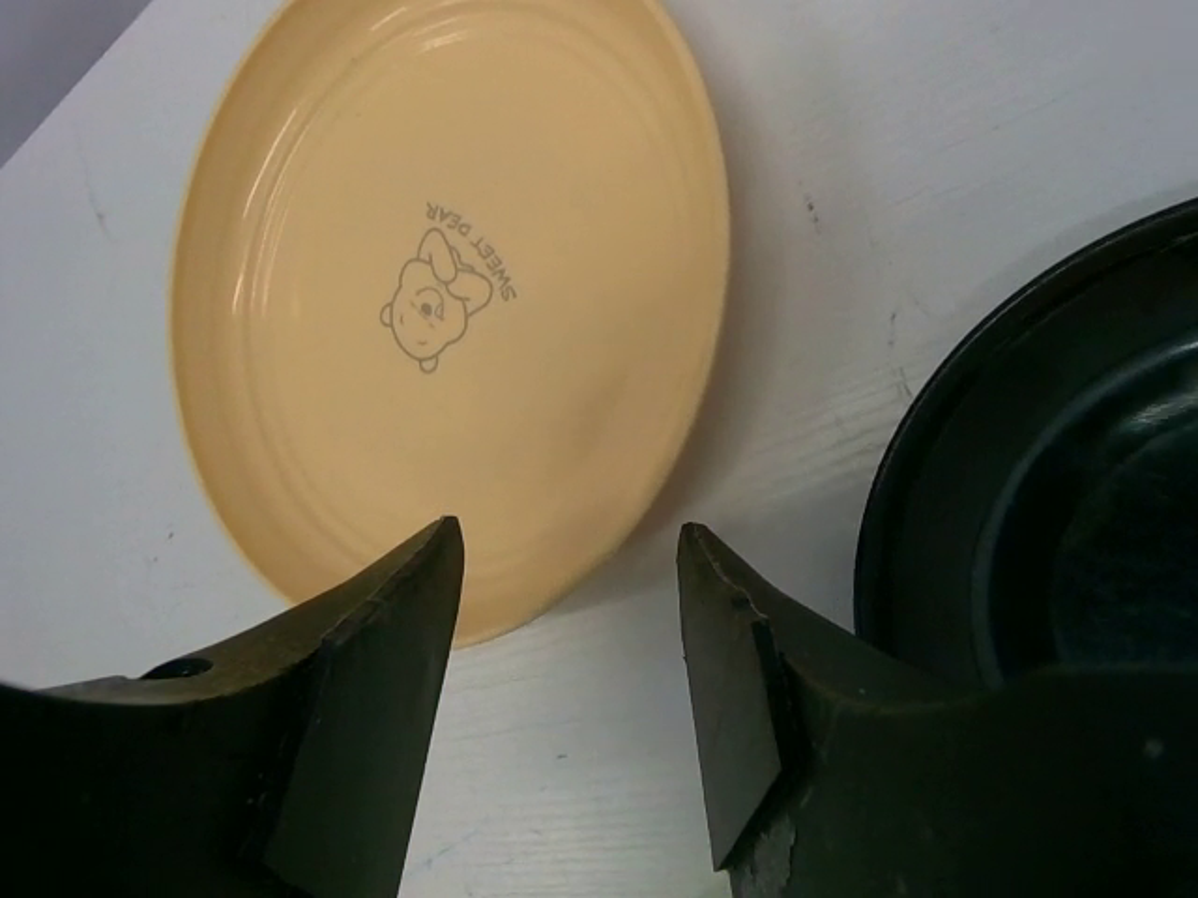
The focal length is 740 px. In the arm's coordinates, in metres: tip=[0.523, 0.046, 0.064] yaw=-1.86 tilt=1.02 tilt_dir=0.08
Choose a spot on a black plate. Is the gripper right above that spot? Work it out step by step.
Black plate: pixel (1049, 487)
Where the gripper would land: (631, 534)
Error right in the image ≈ 0.085 m
Error up in the image ≈ 0.012 m
Image right, in the arm's axes = (cos(yaw), sin(yaw)) = (cos(-1.86), sin(-1.86)) = (-0.285, -0.958)
Image up, in the arm's axes = (-sin(yaw), cos(yaw)) = (0.958, -0.285)
Move = error right * image right + error up * image up = 0.085 * (-0.285, -0.958) + 0.012 * (0.958, -0.285) = (-0.013, -0.085) m
Goal = tip + move = (0.523, 0.046) + (-0.013, -0.085) = (0.510, -0.039) m
Length of the move = sqrt((-0.013)^2 + (-0.085)^2) = 0.086 m
Lined up (within 0.02 m)? 0.086 >= 0.02, so no
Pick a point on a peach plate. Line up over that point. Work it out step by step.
Peach plate: pixel (452, 300)
Where the gripper would land: (631, 534)
Error right in the image ≈ -0.067 m
Error up in the image ≈ 0.067 m
Image right, in the arm's axes = (cos(yaw), sin(yaw)) = (cos(-1.86), sin(-1.86)) = (-0.285, -0.958)
Image up, in the arm's axes = (-sin(yaw), cos(yaw)) = (0.958, -0.285)
Move = error right * image right + error up * image up = -0.067 * (-0.285, -0.958) + 0.067 * (0.958, -0.285) = (0.083, 0.045) m
Goal = tip + move = (0.523, 0.046) + (0.083, 0.045) = (0.606, 0.091) m
Length of the move = sqrt(0.083^2 + 0.045^2) = 0.094 m
Lined up to begin with (within 0.02 m)? 0.094 >= 0.02, so no
